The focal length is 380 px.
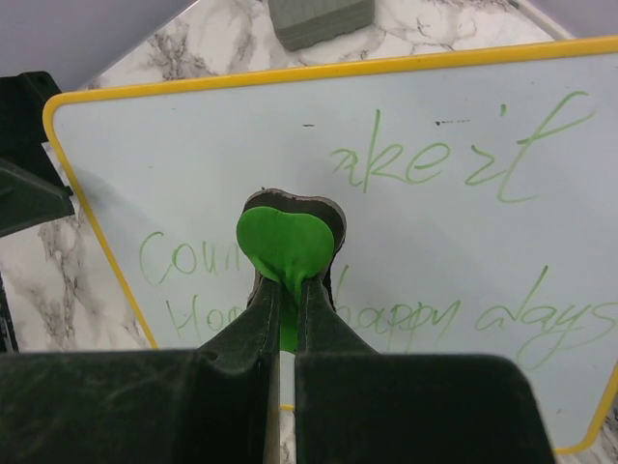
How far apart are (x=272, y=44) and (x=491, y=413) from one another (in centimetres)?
52.7

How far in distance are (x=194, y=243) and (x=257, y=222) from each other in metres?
0.145

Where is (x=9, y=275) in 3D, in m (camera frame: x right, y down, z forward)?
(-0.401, 0.054, 0.497)

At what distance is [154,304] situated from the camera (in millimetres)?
303

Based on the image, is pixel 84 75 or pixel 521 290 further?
pixel 84 75

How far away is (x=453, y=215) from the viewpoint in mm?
201

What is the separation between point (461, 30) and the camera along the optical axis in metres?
0.421

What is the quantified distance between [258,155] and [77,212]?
1.304 ft

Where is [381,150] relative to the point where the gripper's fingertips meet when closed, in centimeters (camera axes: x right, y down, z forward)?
(4.2, -6.2, 4.3)

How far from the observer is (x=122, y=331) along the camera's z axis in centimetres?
42.8

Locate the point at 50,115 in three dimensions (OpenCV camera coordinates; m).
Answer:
(-0.161, -0.073, 0.232)

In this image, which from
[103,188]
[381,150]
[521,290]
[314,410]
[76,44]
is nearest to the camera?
[314,410]

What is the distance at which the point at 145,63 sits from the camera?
53.9cm

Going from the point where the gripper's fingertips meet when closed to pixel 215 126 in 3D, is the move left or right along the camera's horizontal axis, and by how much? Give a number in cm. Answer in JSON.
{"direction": "left", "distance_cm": 4.7}

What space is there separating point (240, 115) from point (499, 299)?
0.180 m

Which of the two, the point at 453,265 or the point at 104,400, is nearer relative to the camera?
the point at 104,400

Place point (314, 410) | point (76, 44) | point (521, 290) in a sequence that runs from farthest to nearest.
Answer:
1. point (76, 44)
2. point (521, 290)
3. point (314, 410)

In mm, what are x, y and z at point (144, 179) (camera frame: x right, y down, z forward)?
(-107, -35, 241)

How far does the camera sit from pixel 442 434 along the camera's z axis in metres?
0.029

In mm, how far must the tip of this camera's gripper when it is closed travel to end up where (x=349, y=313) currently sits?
112

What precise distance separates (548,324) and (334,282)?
12.9 cm

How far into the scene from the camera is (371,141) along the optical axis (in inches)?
7.54

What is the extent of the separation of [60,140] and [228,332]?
22.2cm

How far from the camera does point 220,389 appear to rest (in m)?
0.044

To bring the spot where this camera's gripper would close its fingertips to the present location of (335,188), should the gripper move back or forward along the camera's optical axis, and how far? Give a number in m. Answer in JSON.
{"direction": "forward", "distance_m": 0.060}

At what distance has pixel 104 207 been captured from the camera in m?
0.262
